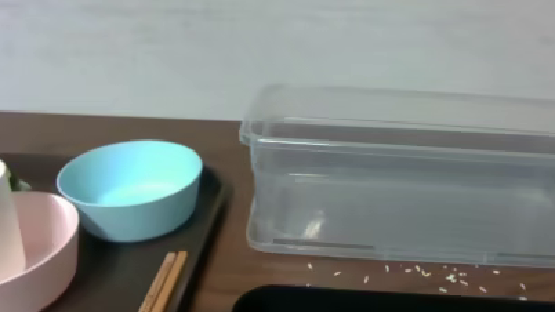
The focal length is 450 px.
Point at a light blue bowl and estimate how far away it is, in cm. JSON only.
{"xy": [130, 182], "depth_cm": 43.1}
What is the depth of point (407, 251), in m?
0.38
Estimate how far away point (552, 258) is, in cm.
38.2
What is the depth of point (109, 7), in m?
0.54
